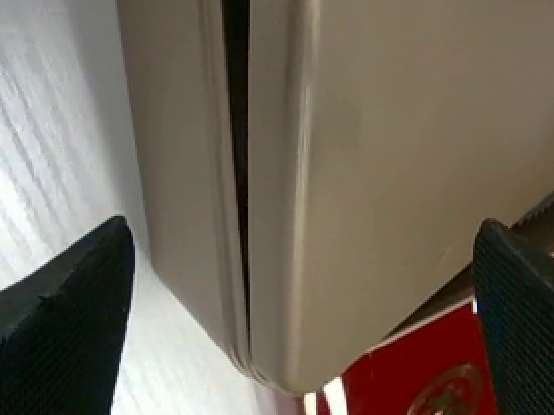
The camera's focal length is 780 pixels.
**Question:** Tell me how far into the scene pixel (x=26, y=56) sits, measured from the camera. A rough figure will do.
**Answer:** Estimated at 0.21 meters.

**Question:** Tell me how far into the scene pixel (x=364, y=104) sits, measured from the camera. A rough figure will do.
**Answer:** Estimated at 0.17 meters.

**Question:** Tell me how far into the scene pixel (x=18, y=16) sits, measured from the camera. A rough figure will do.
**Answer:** Estimated at 0.20 meters.

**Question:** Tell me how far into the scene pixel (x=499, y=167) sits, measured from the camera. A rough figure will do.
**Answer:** Estimated at 0.23 meters.

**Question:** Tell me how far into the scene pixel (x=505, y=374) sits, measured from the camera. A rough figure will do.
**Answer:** Estimated at 0.13 meters.

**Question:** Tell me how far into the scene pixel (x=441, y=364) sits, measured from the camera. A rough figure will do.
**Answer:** Estimated at 0.38 meters.

